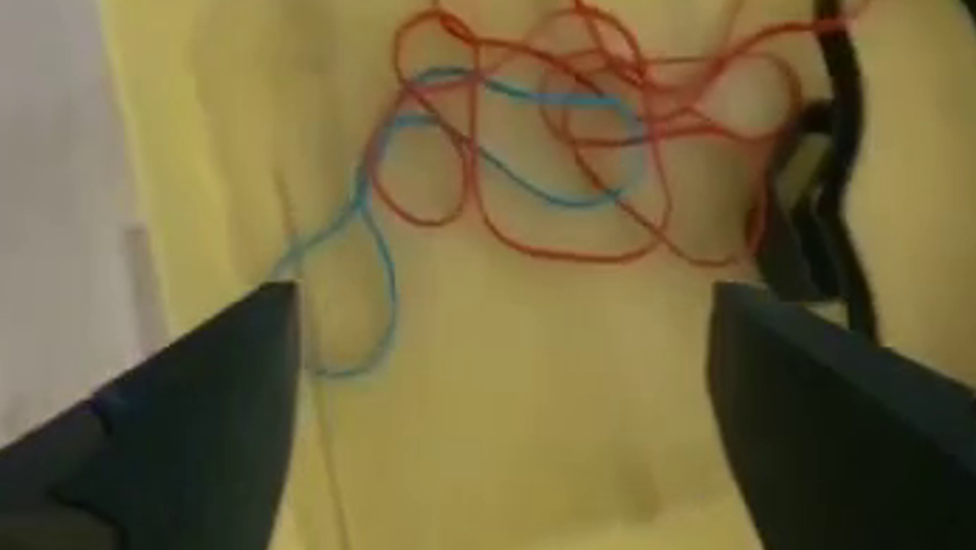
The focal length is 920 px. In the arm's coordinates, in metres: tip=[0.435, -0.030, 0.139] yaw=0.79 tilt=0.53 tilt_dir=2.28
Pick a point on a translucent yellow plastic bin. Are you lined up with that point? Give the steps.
Translucent yellow plastic bin: pixel (517, 545)
Going straight down, the gripper lands at: (450, 332)
Offset right in the picture ≈ 0.019 m
Offset up in the picture ≈ -0.057 m
Picture right, in the arm's axes = (cos(yaw), sin(yaw)) = (cos(0.79), sin(0.79)) = (0.704, 0.710)
Picture up, in the arm's axes = (-sin(yaw), cos(yaw)) = (-0.710, 0.704)
Move = offset right · picture right + offset up · picture up = 0.019 · (0.704, 0.710) + (-0.057) · (-0.710, 0.704) = (0.054, -0.027) m
Goal = tip + move = (0.435, -0.030) + (0.054, -0.027) = (0.489, -0.057) m
Length of the move = √(0.054² + (-0.027)²) = 0.060 m
Lined up (within 0.02 m)? 0.060 ≥ 0.02, so no
